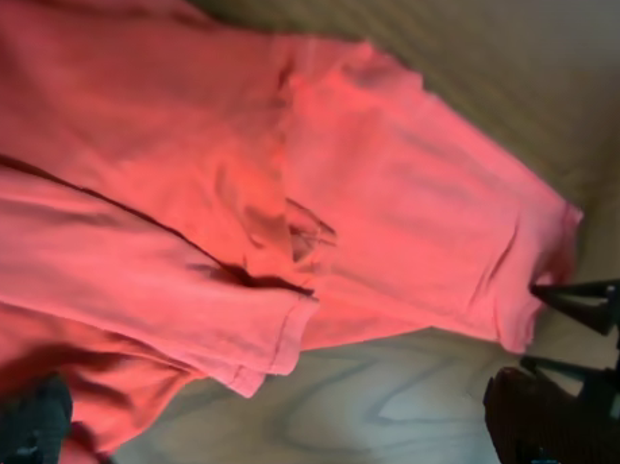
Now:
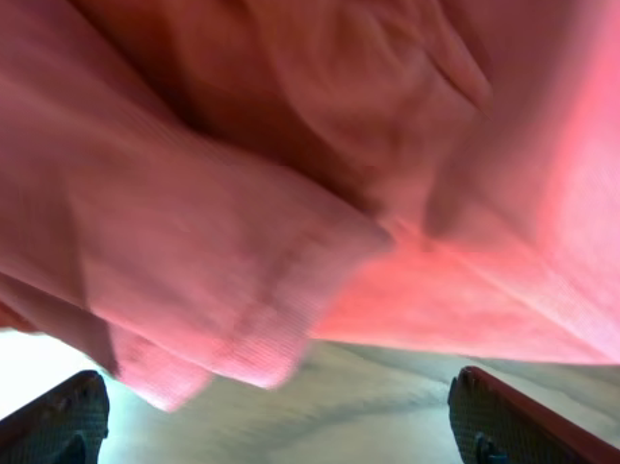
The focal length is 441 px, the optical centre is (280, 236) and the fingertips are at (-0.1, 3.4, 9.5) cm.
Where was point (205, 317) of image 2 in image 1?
[263, 351]
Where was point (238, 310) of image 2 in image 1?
[273, 344]
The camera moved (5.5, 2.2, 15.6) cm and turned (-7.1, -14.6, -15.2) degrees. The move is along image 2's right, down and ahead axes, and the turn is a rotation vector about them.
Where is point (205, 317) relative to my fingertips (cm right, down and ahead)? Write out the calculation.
Match in image 1: (263, 351)
Lens distortion: small
Without the rotation = (263, 351) rotated by (7.1, 14.6, 15.2) degrees = (352, 302)
Parallax in x = 352 − 205 = 147 px
Pixels from centre = 352 − 280 = 72 px
Depth = (focal length × move right − pixels from centre × move ahead) ÷ parallax = (441 × 5.5 − 72 × 15.6) ÷ 147 = (2425.5 − 1123.2) ÷ 147 = 1302.3 ÷ 147 = 8.9 cm
Right of the camera = (x − centre x) × depth ÷ focal length = (205 − 280) × 8.9 ÷ 441 = -1.5 cm
Down from the camera = (y − centre y) × depth ÷ focal length = (317 − 236) × 8.9 ÷ 441 = 1.6 cm
From the fingertips = (right, down, depth) − fingertips = (-1.5, 1.6, 8.9) − (-0.1, 3.4, 9.5) = (-1.4, -1.8, -0.6) cm
Between the fingers? maybe
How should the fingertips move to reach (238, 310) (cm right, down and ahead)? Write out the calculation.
Match in image 1: (273, 344)
Lens distortion: small
Without the rotation = (273, 344) rotated by (7.1, 14.6, 15.2) degrees = (364, 299)
Parallax in x = 364 − 238 = 126 px
Pixels from centre = 364 − 280 = 84 px
Depth = (focal length × move right − pixels from centre × move ahead) ÷ parallax = (441 × 5.5 − 84 × 15.6) ÷ 126 = (2425.5 − 1310.4) ÷ 126 = 1115.1 ÷ 126 = 8.8 cm
Right of the camera = (x − centre x) × depth ÷ focal length = (238 − 280) × 8.8 ÷ 441 = -0.8 cm
Down from the camera = (y − centre y) × depth ÷ focal length = (310 − 236) × 8.8 ÷ 441 = 1.5 cm
From the fingertips = (right, down, depth) − fingertips = (-0.8, 1.5, 8.8) − (-0.1, 3.4, 9.5) = (-0.7, -1.9, -0.7) cm
Between the fingers? no
